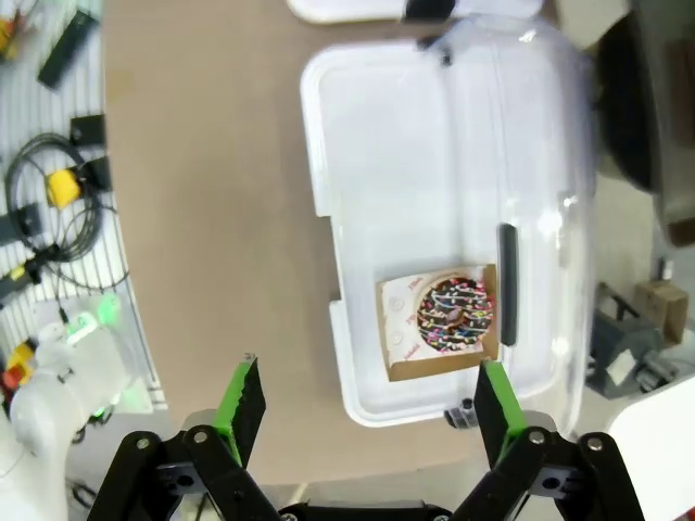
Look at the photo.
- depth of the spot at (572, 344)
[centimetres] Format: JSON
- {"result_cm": 45.5}
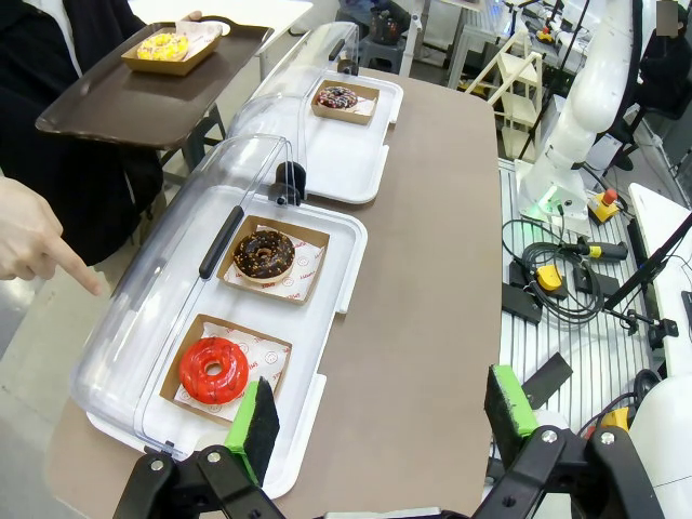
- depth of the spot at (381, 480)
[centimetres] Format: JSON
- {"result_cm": 44.7}
